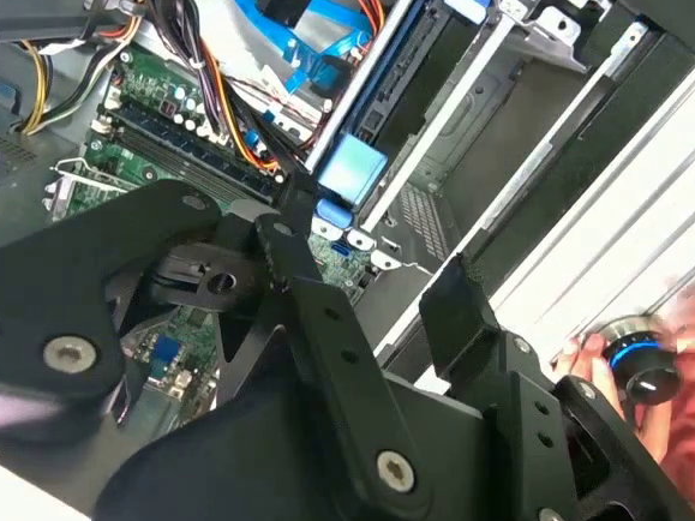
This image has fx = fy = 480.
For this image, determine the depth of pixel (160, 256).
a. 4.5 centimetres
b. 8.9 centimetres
b.

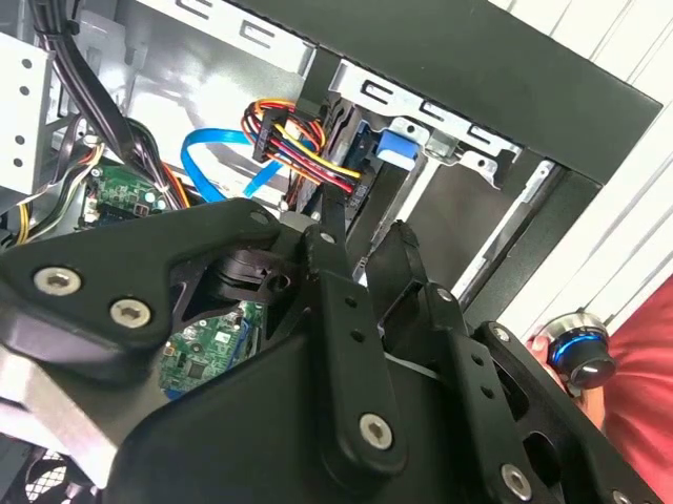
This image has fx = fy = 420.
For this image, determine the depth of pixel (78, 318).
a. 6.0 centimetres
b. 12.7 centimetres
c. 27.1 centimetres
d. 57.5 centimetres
a.

